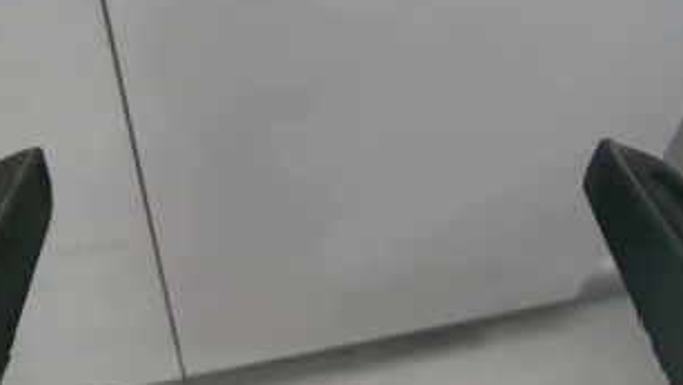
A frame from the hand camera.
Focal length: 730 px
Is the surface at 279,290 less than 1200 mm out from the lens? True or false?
True.
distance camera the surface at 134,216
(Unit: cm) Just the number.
44
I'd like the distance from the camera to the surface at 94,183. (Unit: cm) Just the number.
41
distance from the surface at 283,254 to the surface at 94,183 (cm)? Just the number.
16
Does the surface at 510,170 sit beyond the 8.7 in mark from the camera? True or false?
True.
